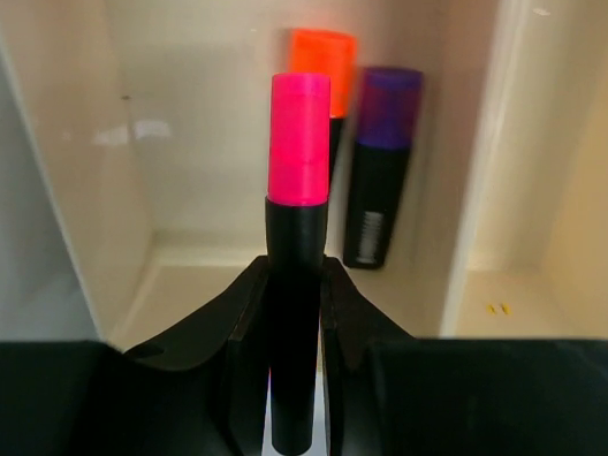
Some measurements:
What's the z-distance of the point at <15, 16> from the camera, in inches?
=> ~5.3 inches
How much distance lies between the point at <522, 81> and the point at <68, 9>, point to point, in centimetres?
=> ~18.7 centimetres
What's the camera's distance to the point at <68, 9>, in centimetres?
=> ~16.2 centimetres
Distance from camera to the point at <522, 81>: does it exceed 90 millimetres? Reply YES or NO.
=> YES
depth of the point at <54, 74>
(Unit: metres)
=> ~0.156 metres
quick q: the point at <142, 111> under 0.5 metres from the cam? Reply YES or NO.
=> YES
